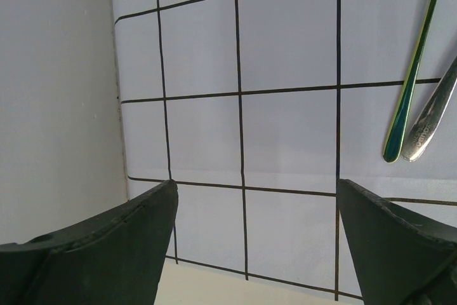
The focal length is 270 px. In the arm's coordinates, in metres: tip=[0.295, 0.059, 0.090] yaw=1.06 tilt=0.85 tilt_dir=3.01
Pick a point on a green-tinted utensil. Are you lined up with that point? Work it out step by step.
Green-tinted utensil: pixel (396, 133)
Going straight down, the gripper lands at: (297, 165)
Offset right in the image ≈ 0.072 m
Offset up in the image ≈ 0.027 m
Image right, in the arm's axes = (cos(yaw), sin(yaw)) = (cos(1.06), sin(1.06)) = (0.489, 0.872)
Image up, in the arm's axes = (-sin(yaw), cos(yaw)) = (-0.872, 0.489)
Move = offset right × image right + offset up × image up = 0.072 × (0.489, 0.872) + 0.027 × (-0.872, 0.489) = (0.012, 0.076) m
Target = tip + move = (0.295, 0.059) + (0.012, 0.076) = (0.307, 0.135) m
Distance to move = √(0.012² + 0.076²) = 0.077 m
Lined up (within 0.02 m)? 0.077 ≥ 0.02, so no
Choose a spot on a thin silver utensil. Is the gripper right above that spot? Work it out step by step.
Thin silver utensil: pixel (420, 135)
Going straight down, the gripper lands at: (297, 165)
Offset right in the image ≈ 0.087 m
Offset up in the image ≈ 0.026 m
Image right, in the arm's axes = (cos(yaw), sin(yaw)) = (cos(1.06), sin(1.06)) = (0.489, 0.872)
Image up, in the arm's axes = (-sin(yaw), cos(yaw)) = (-0.872, 0.489)
Move = offset right × image right + offset up × image up = 0.087 × (0.489, 0.872) + 0.026 × (-0.872, 0.489) = (0.020, 0.089) m
Target = tip + move = (0.295, 0.059) + (0.020, 0.089) = (0.315, 0.148) m
Distance to move = √(0.020² + 0.089²) = 0.091 m
Lined up (within 0.02 m)? 0.091 ≥ 0.02, so no
